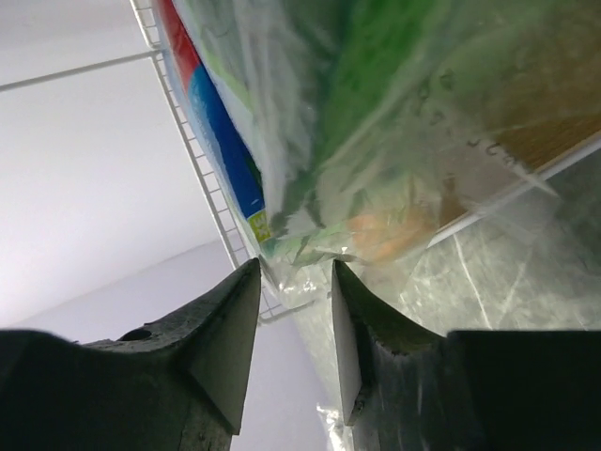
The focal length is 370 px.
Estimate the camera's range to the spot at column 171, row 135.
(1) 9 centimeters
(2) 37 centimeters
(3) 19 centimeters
2
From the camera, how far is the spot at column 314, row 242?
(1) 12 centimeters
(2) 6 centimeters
1
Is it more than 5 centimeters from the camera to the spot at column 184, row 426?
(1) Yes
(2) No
1
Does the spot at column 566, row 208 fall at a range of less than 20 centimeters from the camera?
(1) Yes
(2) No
1
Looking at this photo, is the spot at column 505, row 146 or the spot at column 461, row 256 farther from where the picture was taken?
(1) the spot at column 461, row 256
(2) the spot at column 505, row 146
1
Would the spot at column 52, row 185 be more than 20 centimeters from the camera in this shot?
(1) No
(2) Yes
2
